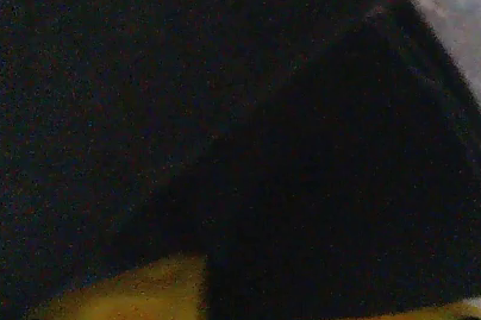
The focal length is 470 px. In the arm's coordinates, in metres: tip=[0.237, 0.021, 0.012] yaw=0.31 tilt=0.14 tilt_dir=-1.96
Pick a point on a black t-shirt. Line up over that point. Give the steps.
Black t-shirt: pixel (101, 26)
Going straight down, the gripper lands at: (250, 268)
Offset right in the picture ≈ -0.022 m
Offset up in the picture ≈ 0.051 m
Picture right, in the arm's axes = (cos(yaw), sin(yaw)) = (cos(0.31), sin(0.31)) = (0.952, 0.305)
Picture up, in the arm's axes = (-sin(yaw), cos(yaw)) = (-0.305, 0.952)
Move = offset right × picture right + offset up × picture up = -0.022 × (0.952, 0.305) + 0.051 × (-0.305, 0.952) = (-0.036, 0.042) m
Target = tip + move = (0.237, 0.021) + (-0.036, 0.042) = (0.201, 0.063) m
Distance to move = √((-0.036)² + 0.042²) = 0.055 m
Lined up before the move (within 0.02 m)? 0.055 ≥ 0.02, so no
